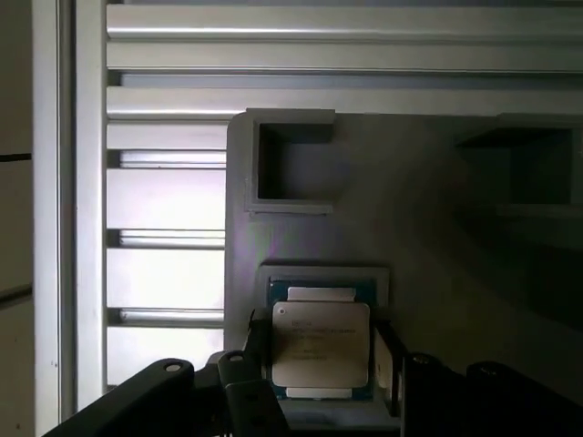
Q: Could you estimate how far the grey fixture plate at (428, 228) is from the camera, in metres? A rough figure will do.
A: ~0.17 metres.
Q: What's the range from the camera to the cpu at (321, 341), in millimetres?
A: ~157 millimetres.
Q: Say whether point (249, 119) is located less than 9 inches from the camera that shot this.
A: Yes.
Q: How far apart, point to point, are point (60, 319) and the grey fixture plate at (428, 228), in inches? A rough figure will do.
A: ~7 inches.
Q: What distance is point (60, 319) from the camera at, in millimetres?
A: ~180 millimetres.
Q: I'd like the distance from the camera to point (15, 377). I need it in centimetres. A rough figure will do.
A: ~106 centimetres.
